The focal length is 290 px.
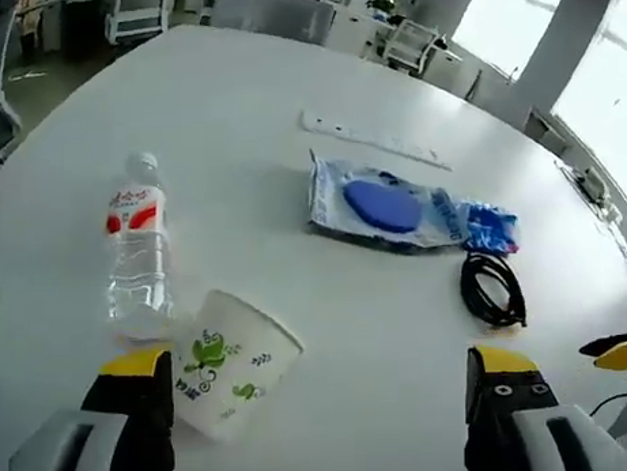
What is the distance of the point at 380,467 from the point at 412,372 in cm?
9.2

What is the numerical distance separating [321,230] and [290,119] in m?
0.227

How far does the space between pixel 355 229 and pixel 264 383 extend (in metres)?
0.192

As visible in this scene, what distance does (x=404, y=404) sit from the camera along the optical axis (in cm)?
20.4

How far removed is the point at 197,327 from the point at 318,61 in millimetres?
746

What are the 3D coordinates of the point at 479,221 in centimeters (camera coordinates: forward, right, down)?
(37.8, 24.7, -2.0)

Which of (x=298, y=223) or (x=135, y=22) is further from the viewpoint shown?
(x=135, y=22)

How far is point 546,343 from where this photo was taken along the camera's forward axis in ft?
0.929

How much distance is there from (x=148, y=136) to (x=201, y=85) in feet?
0.609

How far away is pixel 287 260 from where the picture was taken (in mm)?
266

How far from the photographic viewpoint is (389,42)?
2511mm

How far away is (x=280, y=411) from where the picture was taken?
18.1 centimetres

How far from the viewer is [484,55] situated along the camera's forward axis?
2636 mm

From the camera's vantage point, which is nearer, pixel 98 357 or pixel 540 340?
pixel 98 357

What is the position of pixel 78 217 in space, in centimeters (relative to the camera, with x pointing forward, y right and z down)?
(22.1, -24.2, -1.6)

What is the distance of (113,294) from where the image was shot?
0.167 meters

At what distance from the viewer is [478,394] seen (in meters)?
0.076

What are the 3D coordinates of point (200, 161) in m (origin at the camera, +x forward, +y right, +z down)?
(0.316, -0.135, -0.087)

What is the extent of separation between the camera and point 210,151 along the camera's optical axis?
331mm

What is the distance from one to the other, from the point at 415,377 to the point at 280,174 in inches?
10.41

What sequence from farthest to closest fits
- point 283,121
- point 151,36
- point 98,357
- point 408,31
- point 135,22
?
point 408,31 → point 151,36 → point 135,22 → point 283,121 → point 98,357

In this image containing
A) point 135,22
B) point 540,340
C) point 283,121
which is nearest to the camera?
point 540,340

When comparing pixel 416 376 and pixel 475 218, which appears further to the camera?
pixel 475 218
